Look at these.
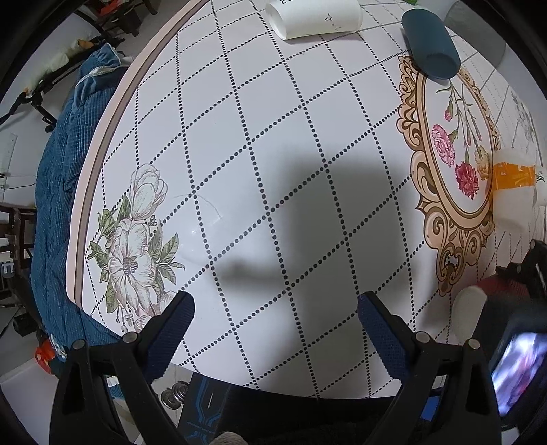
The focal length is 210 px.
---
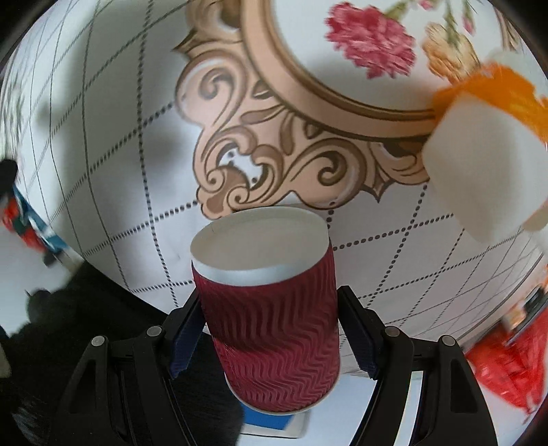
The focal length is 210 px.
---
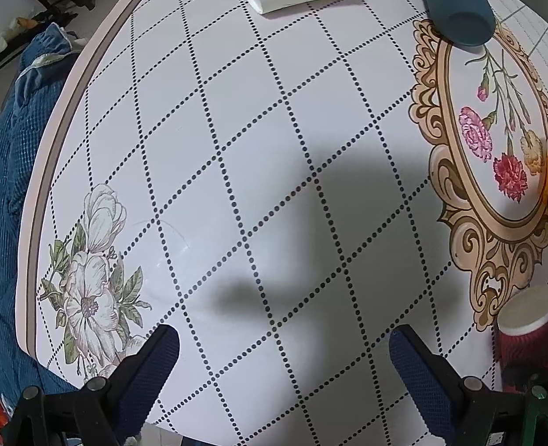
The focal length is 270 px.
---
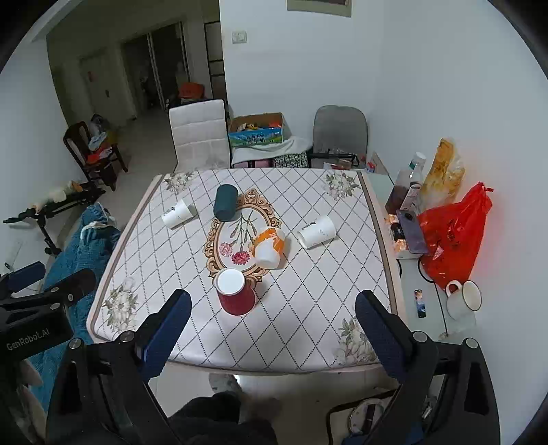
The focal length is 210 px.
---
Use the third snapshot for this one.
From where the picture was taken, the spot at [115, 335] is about 7.2 in away.
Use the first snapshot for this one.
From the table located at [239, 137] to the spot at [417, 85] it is 9.2 in.
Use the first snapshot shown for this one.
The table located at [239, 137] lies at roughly 6.8 in from the camera.
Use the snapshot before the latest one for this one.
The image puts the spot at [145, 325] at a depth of 7.2 in.
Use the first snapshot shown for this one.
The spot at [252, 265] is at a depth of 6.9 in.
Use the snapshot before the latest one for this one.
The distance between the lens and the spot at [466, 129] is 7.2 in.
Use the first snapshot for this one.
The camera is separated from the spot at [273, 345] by 6.9 in.
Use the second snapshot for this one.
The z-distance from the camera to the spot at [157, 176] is 4.2 in.
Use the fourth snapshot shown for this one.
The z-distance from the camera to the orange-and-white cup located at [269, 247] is 19.7 in.
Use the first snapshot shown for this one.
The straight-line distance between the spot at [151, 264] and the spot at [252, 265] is 4.0 in.
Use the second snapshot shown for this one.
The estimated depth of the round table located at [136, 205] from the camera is 4.7 in.
